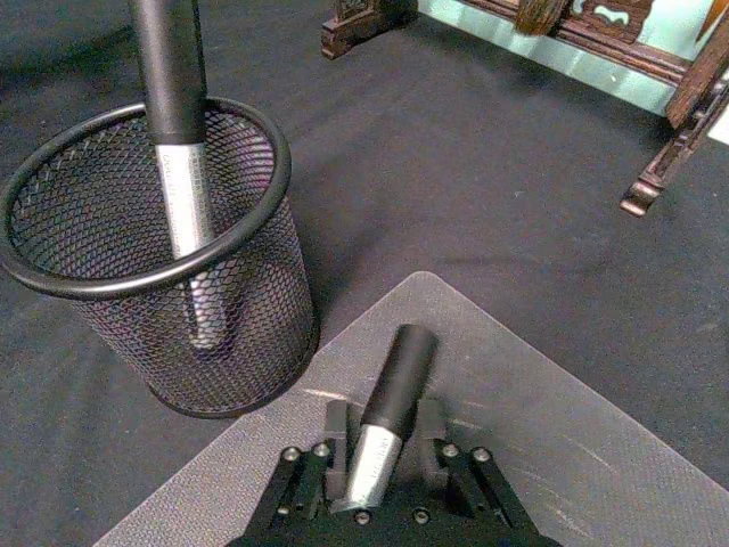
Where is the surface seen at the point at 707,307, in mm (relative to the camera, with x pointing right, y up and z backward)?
(164, -16, -211)

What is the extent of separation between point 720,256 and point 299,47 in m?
0.323

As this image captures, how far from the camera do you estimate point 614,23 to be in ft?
0.797

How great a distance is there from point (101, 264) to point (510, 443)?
0.559 ft

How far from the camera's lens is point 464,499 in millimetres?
121

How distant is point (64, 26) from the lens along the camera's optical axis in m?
0.390

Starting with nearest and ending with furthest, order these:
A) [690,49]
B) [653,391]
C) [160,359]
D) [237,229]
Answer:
[237,229] → [160,359] → [653,391] → [690,49]

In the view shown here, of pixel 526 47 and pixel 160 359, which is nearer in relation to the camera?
pixel 160 359

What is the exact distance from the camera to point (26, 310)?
217mm

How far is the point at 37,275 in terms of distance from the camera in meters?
0.110

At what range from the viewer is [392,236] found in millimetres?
242

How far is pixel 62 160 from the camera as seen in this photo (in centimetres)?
14.7

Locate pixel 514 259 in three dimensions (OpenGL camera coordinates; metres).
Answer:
(0.078, 0.007, -0.230)

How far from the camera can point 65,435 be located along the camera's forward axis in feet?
0.597

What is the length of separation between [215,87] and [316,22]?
0.391 ft

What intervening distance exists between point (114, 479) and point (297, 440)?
72 millimetres

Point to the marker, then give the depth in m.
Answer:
[393, 382], 0.159 m

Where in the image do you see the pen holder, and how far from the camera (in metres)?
(252, 331), 0.152 metres

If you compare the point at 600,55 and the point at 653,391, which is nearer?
the point at 653,391
